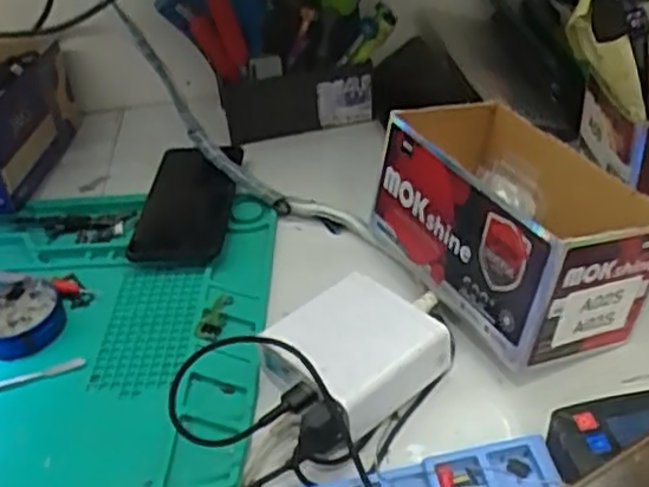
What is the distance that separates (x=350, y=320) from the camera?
0.497 m

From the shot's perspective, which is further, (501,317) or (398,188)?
(398,188)

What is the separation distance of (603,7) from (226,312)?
13.70 inches

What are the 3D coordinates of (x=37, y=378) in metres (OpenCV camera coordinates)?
(-0.194, 0.091, 0.524)

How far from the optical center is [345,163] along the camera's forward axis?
2.404 feet

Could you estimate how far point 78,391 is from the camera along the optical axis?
51.6 cm

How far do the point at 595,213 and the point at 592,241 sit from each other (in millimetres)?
93

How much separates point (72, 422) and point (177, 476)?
0.305ft

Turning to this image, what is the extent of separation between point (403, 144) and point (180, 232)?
327mm

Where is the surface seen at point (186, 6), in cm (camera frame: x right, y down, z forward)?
(-12.9, -22.1, 72.4)

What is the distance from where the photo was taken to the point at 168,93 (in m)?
0.693

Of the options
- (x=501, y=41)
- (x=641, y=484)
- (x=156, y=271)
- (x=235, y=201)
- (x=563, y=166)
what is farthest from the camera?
(x=501, y=41)

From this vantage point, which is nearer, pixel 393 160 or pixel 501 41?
pixel 393 160

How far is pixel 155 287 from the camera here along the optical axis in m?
0.588

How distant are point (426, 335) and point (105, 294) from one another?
0.830ft

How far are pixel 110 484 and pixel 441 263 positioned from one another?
0.247 metres

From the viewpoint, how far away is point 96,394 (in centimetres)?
51.3

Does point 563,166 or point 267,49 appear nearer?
point 563,166

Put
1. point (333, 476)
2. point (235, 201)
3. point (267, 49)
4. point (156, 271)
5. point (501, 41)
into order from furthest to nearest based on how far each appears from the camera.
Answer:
1. point (501, 41)
2. point (267, 49)
3. point (235, 201)
4. point (156, 271)
5. point (333, 476)

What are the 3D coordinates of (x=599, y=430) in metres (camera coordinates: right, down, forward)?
(0.146, 0.099, 0.413)

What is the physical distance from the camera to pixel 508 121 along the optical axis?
1.890 feet

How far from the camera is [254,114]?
77.0 cm

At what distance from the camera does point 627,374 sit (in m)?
0.481
